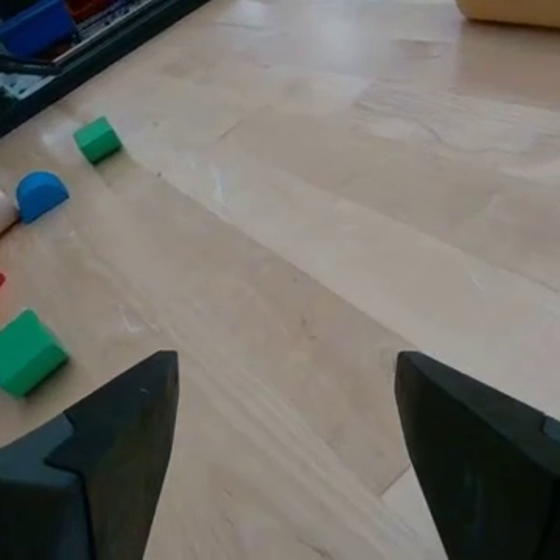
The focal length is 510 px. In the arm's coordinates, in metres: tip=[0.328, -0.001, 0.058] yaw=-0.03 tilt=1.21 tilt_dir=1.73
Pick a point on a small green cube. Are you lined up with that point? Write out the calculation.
Small green cube: pixel (97, 139)
Going straight down, the gripper lands at: (375, 491)
Offset right in the image ≈ -0.155 m
Offset up in the image ≈ 0.291 m
Image right, in the arm's axes = (cos(yaw), sin(yaw)) = (cos(-0.03), sin(-0.03)) = (1.000, -0.030)
Image up, in the arm's axes = (-sin(yaw), cos(yaw)) = (0.030, 1.000)
Move = offset right × image right + offset up × image up = -0.155 × (1.000, -0.030) + 0.291 × (0.030, 1.000) = (-0.146, 0.296) m
Goal = tip + move = (0.328, -0.001) + (-0.146, 0.296) = (0.182, 0.295) m
Length of the move = √((-0.146)² + 0.296²) = 0.330 m
Lined up (within 0.02 m)? 0.330 ≥ 0.02, so no
